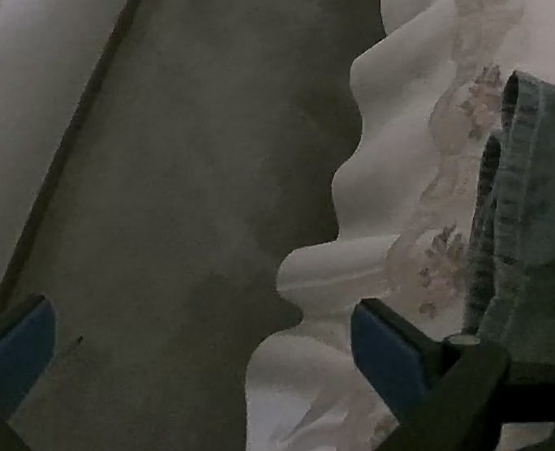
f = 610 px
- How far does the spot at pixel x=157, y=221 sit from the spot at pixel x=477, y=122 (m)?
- 0.499 metres
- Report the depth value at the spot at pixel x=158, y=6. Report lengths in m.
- 0.915 metres
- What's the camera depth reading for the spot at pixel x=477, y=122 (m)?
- 0.502 metres
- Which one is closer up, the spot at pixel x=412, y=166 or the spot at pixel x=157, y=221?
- The spot at pixel x=412, y=166
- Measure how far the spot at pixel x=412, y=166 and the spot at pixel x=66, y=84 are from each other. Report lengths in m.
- 0.406 metres
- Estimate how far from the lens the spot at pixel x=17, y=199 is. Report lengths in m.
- 0.649 metres
